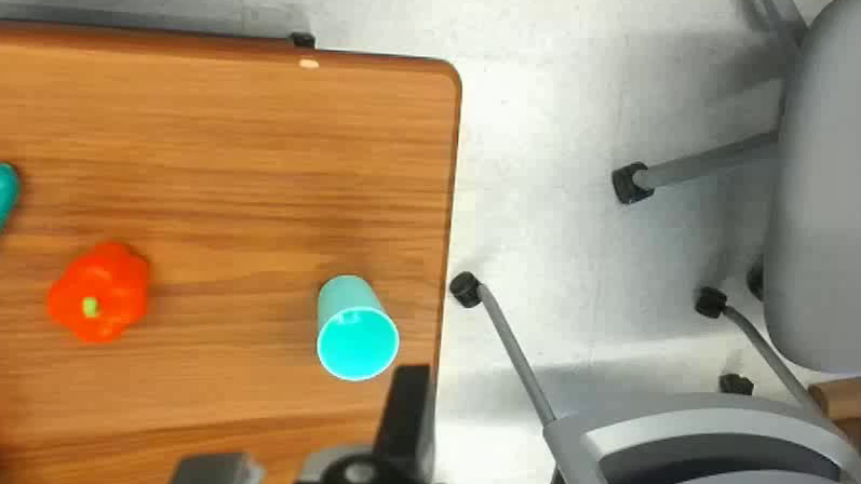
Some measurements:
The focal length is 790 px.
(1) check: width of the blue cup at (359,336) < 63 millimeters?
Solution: Yes
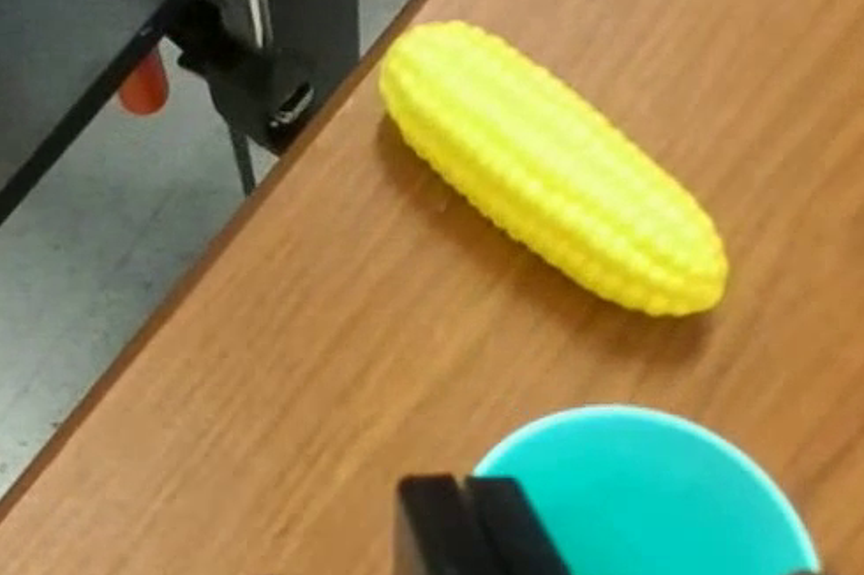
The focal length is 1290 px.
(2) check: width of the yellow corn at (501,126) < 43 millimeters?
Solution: Yes
